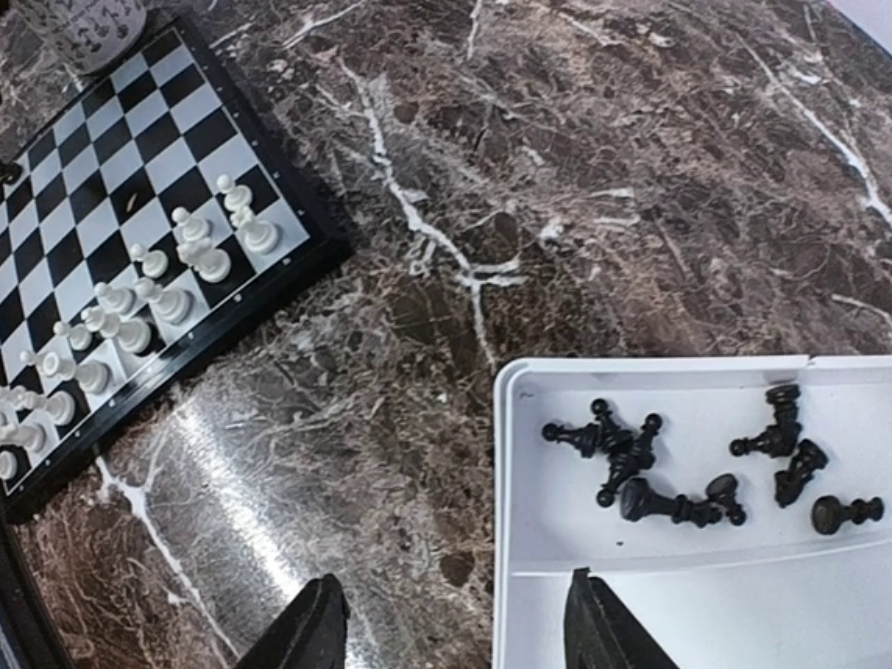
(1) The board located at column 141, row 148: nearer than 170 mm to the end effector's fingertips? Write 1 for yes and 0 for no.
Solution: 0
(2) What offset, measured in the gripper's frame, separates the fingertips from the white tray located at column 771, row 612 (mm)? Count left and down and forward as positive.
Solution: [-146, +113, +58]
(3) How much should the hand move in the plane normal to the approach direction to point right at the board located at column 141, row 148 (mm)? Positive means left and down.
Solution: [+208, -69]
